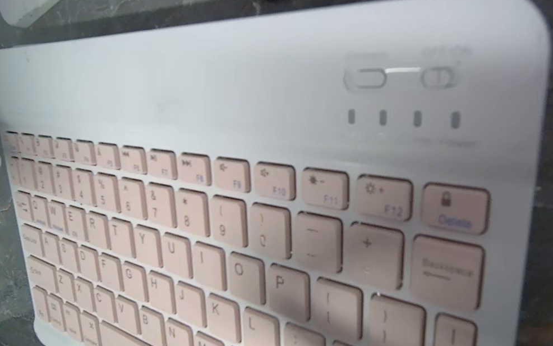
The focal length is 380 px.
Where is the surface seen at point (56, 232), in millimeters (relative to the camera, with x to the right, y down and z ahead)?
(-108, 29, 206)

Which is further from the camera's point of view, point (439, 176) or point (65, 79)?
point (65, 79)

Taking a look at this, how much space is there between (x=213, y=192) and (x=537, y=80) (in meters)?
0.10

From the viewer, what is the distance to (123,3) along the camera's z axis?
17.1cm

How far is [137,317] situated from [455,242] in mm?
143

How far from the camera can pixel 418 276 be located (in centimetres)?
8.7

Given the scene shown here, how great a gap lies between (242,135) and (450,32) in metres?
0.06

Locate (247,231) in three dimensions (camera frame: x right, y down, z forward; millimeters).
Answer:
(-9, 18, 123)

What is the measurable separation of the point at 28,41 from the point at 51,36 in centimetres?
2.6

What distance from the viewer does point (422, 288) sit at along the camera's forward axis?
8.7cm

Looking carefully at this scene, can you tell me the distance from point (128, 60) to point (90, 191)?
0.06 metres

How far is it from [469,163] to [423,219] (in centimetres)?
1.6

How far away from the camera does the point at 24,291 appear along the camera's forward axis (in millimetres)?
295

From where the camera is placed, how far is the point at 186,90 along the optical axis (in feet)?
0.42

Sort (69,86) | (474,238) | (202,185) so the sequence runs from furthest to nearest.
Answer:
(69,86), (202,185), (474,238)

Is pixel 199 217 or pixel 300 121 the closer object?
pixel 300 121

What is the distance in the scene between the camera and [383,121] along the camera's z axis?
3.48 inches

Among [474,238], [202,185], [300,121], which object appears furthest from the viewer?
[202,185]

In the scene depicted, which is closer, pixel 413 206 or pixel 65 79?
pixel 413 206

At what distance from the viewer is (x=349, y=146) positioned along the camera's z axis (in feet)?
0.31

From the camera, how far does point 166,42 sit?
5.15 inches

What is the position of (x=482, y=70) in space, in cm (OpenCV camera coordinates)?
(4.3, -2.0, 7.4)

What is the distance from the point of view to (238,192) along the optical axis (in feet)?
0.40
